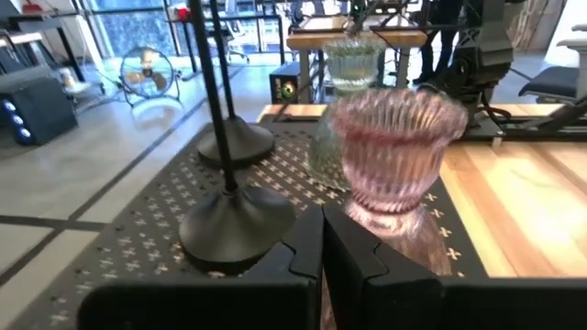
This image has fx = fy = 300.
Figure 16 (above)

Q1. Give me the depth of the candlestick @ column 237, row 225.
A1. about 0.16 metres

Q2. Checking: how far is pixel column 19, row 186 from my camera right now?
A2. about 2.08 metres

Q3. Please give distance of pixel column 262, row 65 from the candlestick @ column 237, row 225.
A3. about 4.82 metres

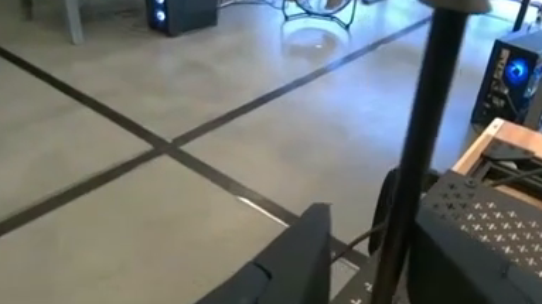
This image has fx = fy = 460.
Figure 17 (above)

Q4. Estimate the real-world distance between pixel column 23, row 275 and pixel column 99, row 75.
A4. about 1.47 metres

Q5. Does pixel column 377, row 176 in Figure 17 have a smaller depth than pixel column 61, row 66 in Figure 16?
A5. yes

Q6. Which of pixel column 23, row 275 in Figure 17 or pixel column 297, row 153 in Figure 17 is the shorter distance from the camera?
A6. pixel column 23, row 275 in Figure 17

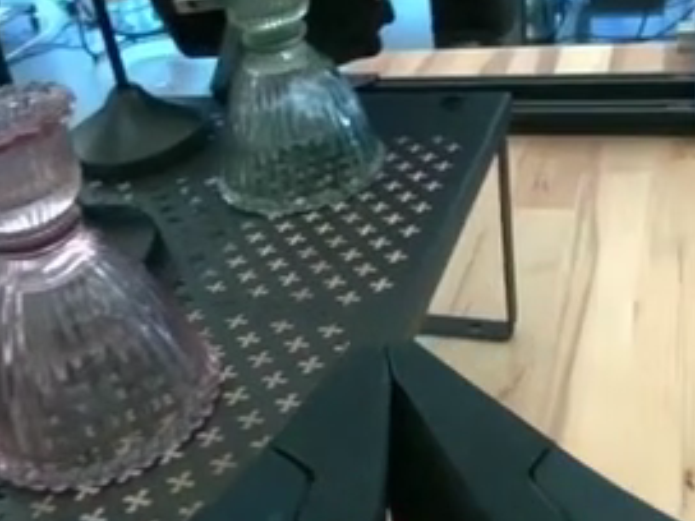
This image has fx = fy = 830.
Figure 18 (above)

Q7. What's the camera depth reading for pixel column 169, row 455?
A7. about 0.22 metres

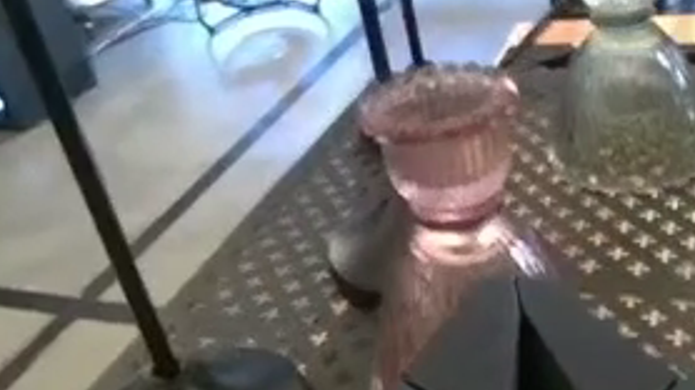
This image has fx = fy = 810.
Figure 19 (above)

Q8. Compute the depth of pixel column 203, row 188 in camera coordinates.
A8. about 2.59 metres

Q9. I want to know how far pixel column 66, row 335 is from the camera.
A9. about 2.08 metres

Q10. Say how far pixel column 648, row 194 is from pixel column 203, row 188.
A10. about 2.36 metres

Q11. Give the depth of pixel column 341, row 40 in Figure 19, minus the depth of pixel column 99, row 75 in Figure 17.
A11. 0.77 metres

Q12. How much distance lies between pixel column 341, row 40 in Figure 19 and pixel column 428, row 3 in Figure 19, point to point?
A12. about 0.42 metres

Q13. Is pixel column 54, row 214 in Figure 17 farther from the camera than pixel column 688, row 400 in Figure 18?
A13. yes

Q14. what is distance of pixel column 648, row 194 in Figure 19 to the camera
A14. about 0.30 metres

